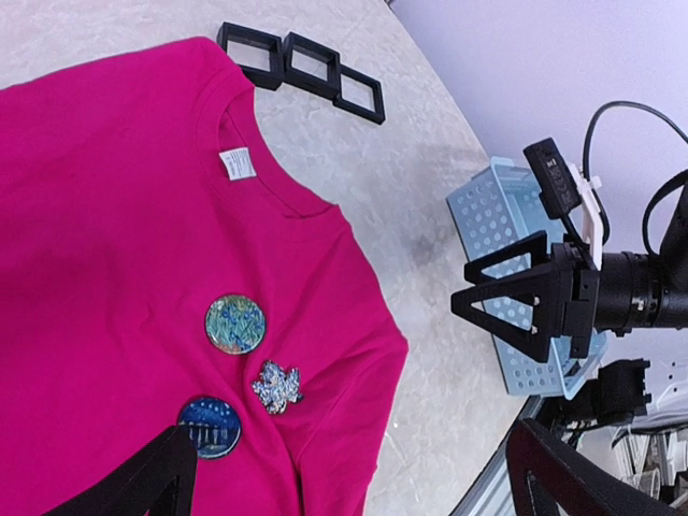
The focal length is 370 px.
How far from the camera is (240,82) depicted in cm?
31.6

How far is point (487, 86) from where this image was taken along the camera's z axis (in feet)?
1.94

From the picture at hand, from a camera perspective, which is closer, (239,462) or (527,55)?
(239,462)

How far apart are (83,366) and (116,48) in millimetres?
279

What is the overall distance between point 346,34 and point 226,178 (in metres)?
0.32

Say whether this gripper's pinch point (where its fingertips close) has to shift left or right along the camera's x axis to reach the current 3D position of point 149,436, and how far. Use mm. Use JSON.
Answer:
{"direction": "left", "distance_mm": 127}

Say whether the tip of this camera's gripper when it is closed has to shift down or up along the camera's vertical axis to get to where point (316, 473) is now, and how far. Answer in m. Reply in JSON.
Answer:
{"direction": "down", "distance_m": 0.101}

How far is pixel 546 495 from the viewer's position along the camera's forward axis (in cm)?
6.5

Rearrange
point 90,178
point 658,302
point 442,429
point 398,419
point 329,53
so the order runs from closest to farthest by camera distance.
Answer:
point 658,302 → point 90,178 → point 398,419 → point 442,429 → point 329,53

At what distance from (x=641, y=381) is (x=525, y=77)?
0.51 metres

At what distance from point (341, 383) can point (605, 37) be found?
2.012ft

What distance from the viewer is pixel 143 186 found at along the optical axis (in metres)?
0.25

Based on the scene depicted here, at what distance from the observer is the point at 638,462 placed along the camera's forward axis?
25.61 inches

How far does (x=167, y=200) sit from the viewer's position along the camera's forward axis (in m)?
0.26

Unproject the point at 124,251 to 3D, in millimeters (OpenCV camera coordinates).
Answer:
(-153, -3, 233)

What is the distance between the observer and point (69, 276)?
0.675 ft

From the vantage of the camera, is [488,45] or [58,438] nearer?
[58,438]

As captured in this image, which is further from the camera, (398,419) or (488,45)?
(488,45)

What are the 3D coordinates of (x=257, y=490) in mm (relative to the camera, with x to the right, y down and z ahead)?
(-61, 170, 229)

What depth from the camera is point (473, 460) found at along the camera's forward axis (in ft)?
1.16

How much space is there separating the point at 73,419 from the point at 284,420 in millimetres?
148

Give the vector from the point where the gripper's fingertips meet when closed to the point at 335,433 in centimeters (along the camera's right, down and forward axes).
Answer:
(-0.5, 7.6, 15.7)

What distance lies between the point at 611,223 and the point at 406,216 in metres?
0.39

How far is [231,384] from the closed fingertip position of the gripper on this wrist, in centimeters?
17.8

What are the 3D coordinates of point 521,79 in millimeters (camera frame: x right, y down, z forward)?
(307, -301, 543)

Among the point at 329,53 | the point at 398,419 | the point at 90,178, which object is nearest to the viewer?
the point at 90,178

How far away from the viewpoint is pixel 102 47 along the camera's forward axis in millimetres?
263
